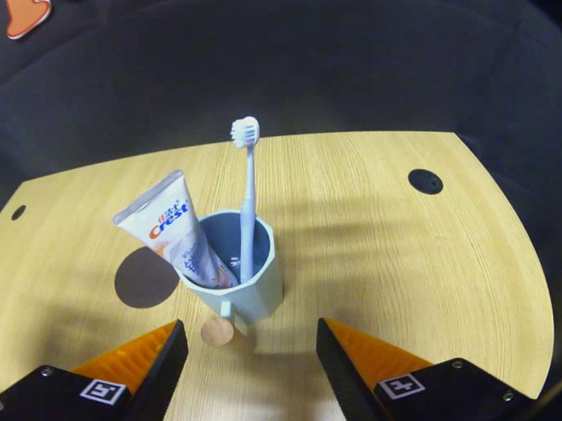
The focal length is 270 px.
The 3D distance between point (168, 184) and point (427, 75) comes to 399 millimetres.
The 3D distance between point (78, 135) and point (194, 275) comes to 464 millimetres.
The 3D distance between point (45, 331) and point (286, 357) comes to 329 millimetres.
